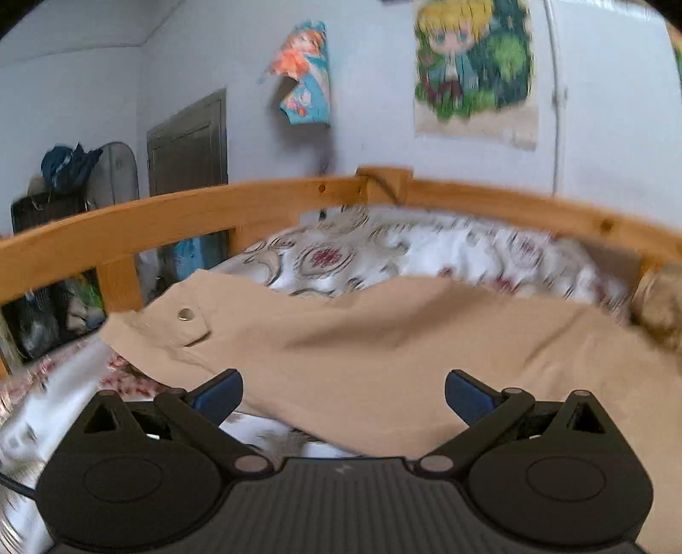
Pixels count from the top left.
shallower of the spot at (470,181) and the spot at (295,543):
the spot at (295,543)
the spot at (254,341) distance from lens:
22.1 cm
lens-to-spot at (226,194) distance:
34.7 cm
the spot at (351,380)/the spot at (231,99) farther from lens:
the spot at (231,99)
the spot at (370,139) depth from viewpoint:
66.2 cm
